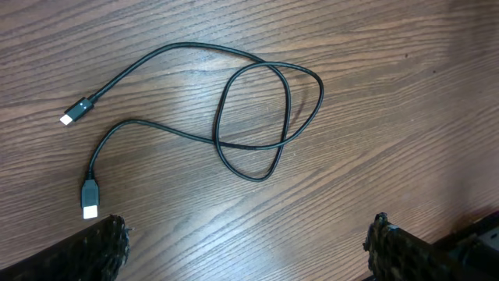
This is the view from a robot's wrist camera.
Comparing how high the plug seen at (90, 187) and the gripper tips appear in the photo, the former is higher.
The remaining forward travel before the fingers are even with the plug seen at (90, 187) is 13.2 centimetres.
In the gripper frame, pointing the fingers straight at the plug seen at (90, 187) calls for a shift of 15.8 centimetres left and 7.9 centimetres down.
